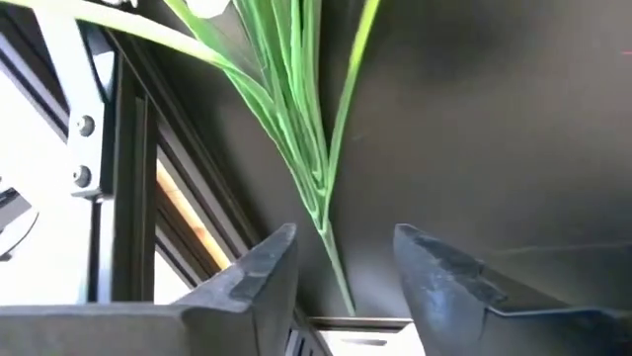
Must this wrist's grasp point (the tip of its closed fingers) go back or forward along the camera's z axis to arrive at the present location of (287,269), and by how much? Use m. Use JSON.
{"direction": "back", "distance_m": 0.026}

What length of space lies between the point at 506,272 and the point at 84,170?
22.3 cm

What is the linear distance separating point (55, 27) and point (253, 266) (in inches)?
5.06

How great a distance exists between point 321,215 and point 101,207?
4.03 inches

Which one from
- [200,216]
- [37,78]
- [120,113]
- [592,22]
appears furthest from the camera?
[200,216]

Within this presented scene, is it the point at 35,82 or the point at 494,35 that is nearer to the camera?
the point at 494,35

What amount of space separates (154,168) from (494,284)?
13.8cm

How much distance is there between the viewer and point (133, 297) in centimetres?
12.7

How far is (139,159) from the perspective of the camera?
136 millimetres

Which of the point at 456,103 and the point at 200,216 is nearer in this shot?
the point at 456,103

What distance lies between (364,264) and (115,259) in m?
0.15

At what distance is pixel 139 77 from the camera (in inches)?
5.46

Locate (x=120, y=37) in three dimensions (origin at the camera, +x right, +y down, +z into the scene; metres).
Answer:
(-0.083, -0.060, 0.132)

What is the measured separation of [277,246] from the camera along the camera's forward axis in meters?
0.08

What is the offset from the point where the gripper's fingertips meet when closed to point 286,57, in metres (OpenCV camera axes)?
(-0.021, -0.062, 0.002)

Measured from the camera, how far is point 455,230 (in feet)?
0.59

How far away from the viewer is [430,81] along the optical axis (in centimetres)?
13.2

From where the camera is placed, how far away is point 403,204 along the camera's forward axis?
0.18 meters

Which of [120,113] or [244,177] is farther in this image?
[244,177]

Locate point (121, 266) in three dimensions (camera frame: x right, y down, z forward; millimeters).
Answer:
(-76, 33, 123)

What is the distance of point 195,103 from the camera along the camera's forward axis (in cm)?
16.4

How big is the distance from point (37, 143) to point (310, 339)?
231 mm

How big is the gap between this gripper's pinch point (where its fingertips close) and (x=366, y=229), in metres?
0.09

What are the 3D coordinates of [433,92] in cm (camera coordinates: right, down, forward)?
(4.8, -3.7, 13.4)

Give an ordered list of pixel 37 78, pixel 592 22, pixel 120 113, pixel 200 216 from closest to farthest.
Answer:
pixel 592 22 < pixel 120 113 < pixel 37 78 < pixel 200 216

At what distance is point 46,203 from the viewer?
247mm

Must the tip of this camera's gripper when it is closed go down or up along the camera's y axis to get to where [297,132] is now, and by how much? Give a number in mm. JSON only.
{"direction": "up", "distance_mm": 40}
